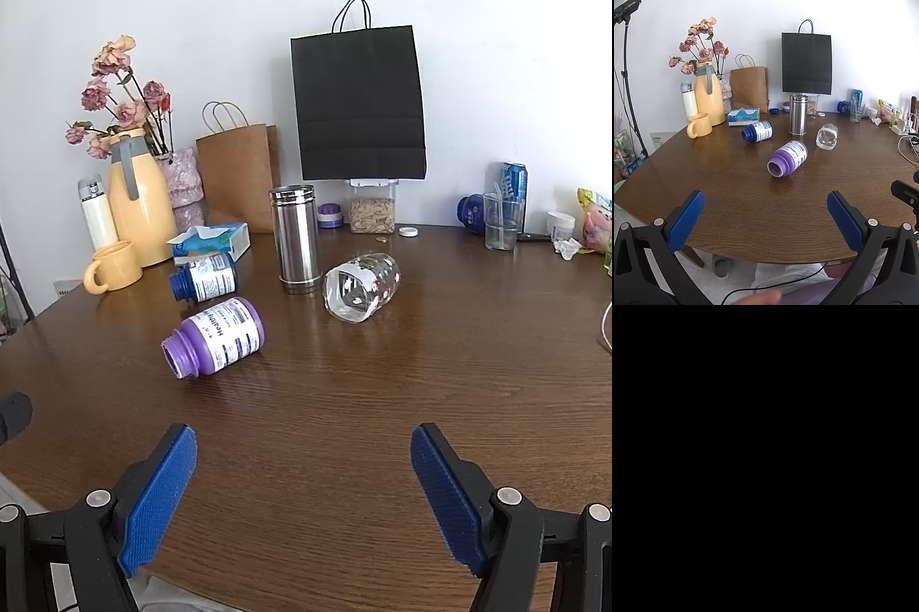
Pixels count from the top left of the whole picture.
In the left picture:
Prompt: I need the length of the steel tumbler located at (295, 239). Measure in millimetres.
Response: 154

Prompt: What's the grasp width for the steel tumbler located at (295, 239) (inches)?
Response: 2.3

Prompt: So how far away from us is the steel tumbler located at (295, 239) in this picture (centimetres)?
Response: 46.6

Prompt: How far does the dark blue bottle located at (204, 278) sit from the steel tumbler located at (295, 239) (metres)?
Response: 0.140

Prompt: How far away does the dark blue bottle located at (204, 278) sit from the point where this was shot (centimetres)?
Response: 48.0

